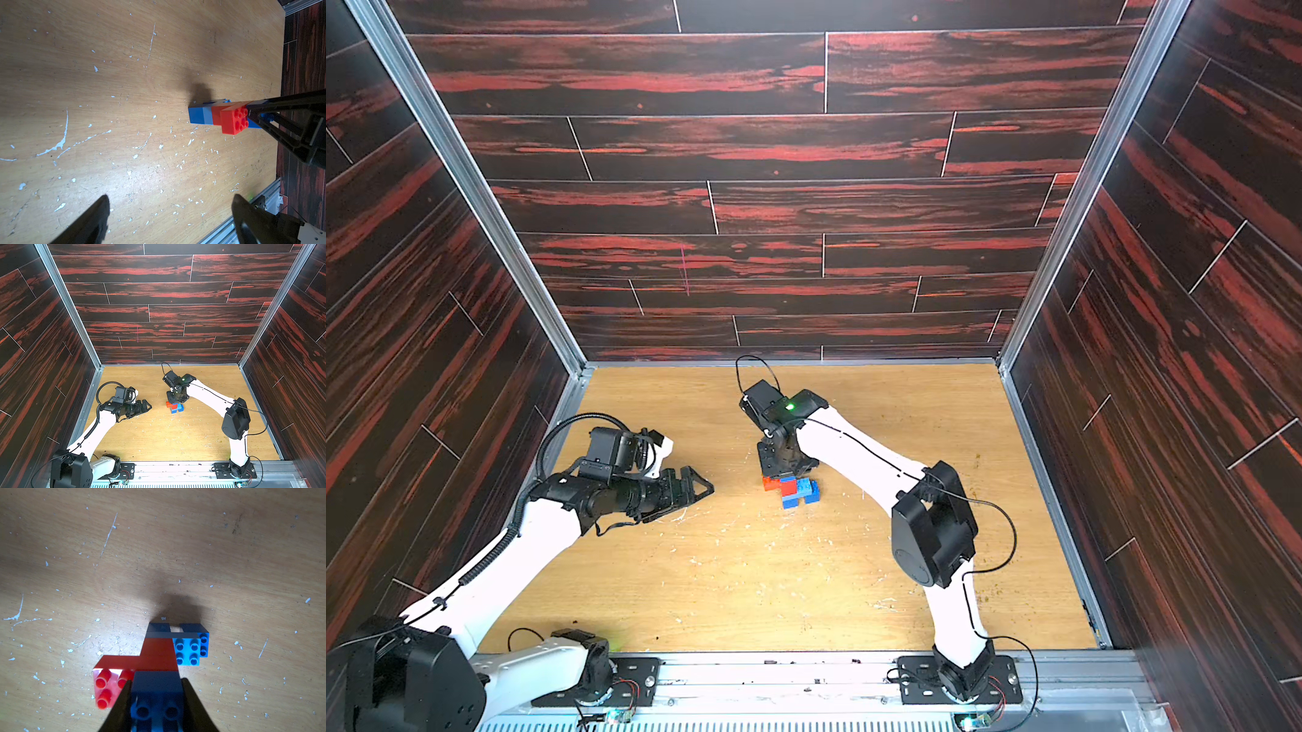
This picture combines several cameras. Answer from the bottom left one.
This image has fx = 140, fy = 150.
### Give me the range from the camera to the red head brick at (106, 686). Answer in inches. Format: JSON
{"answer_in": 3.7}

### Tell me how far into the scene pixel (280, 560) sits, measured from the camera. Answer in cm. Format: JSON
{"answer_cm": 19.8}

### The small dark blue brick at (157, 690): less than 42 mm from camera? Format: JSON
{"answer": false}

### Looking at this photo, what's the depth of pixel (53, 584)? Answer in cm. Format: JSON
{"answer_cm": 19.3}

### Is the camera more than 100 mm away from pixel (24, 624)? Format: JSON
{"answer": true}

